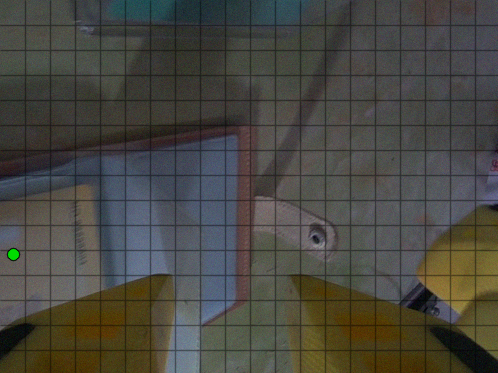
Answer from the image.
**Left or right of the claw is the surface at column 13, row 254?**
The answer is left.

